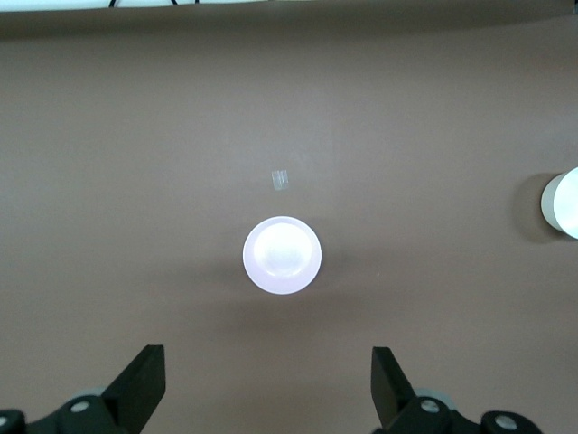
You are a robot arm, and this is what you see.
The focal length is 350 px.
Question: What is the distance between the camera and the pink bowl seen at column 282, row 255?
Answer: 57.7 centimetres.

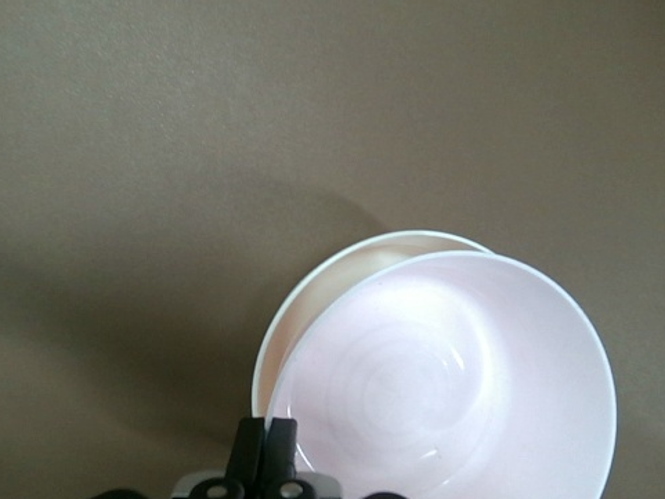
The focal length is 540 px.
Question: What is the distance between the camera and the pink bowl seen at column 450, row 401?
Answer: 22.0 centimetres.

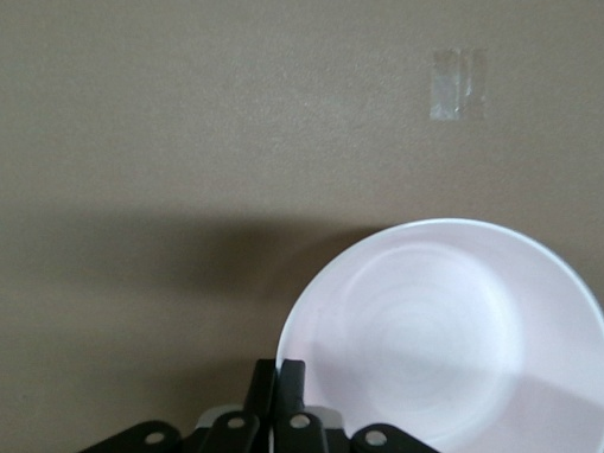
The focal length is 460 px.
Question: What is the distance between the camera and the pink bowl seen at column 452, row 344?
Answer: 19.4 centimetres.

